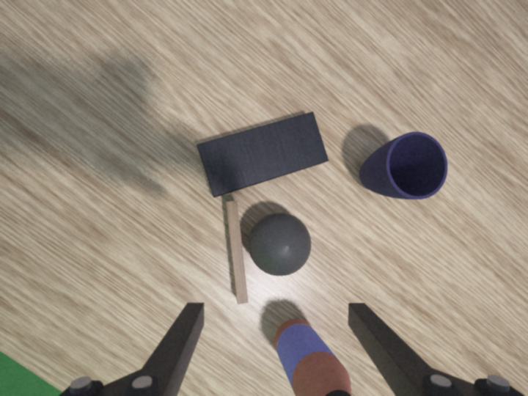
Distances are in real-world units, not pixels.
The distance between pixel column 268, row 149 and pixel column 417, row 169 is 16.9 cm.
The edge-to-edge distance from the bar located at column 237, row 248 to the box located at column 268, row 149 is 0.9 cm.
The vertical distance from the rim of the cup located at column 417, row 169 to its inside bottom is 7.8 cm.
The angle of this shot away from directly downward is 10°.
